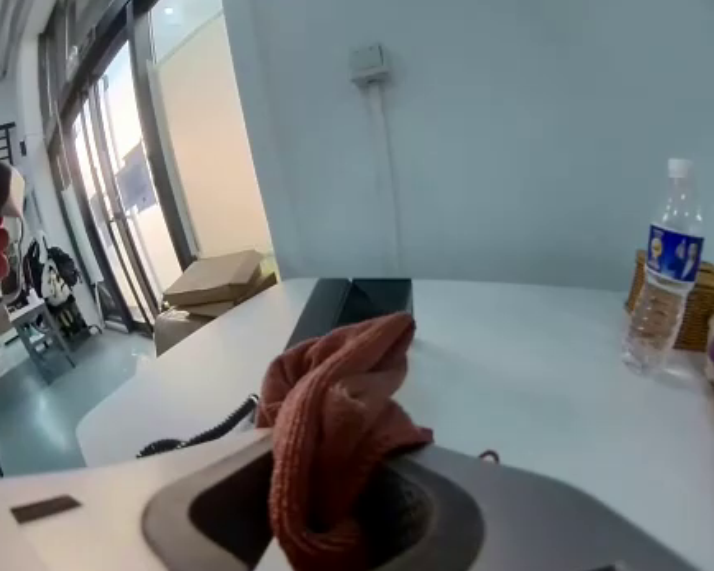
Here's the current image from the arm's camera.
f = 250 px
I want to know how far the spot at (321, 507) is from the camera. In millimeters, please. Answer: The depth is 69 mm.
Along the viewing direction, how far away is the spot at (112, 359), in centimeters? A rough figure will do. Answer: Estimated at 157 cm.
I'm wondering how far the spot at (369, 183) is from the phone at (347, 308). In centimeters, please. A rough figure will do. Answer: Somewhere around 43 cm.
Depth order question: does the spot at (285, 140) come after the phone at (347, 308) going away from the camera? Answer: yes
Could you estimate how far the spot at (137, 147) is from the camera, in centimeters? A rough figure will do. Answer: Looks like 108 cm.
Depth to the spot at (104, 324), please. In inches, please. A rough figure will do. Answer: Depth: 85 in.
